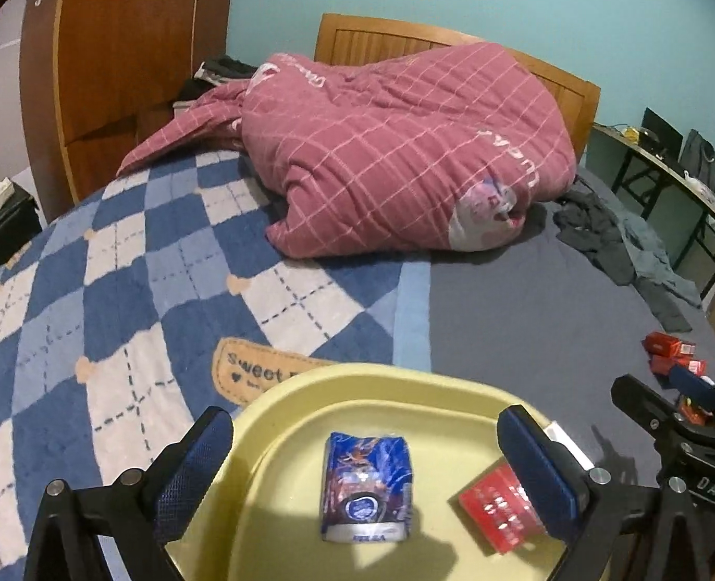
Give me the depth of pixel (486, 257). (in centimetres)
Pixel (486, 257) sits 49.0 cm from the camera.
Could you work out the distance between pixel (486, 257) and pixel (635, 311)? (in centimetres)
Pixel (486, 257) and pixel (635, 311) sit about 32.0 cm from each other.
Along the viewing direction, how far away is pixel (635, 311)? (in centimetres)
From the look of it, pixel (635, 311) is 43.5 cm from the camera.
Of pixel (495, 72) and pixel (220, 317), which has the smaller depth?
Comparing pixel (495, 72) and pixel (220, 317), the smaller distance from the camera belongs to pixel (220, 317).
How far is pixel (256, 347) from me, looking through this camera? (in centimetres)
Pixel (256, 347) sits 31.6 cm from the camera.
